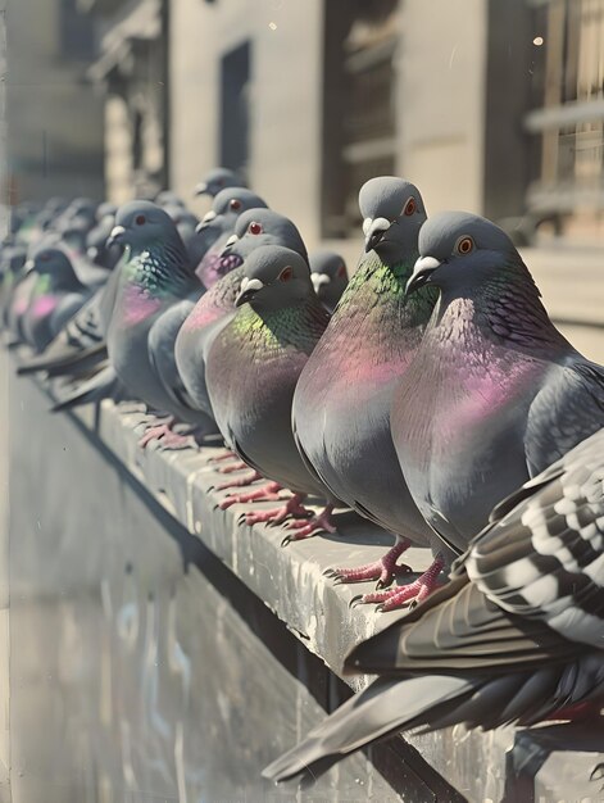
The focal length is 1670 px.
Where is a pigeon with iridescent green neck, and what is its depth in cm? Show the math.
Pixel: (371, 388)
Edge pixels: (363, 599), (382, 176)
Apparent span = sqrt((382 - 363)**2 + (599 - 176)**2) = 423 px
Real span ~ 25.0 cm
Distance = focal length * real span / apparent span = 1670 * 25.0 / 423 = 98.7 cm
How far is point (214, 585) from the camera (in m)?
1.189
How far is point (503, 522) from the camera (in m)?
0.854
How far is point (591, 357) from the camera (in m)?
0.896
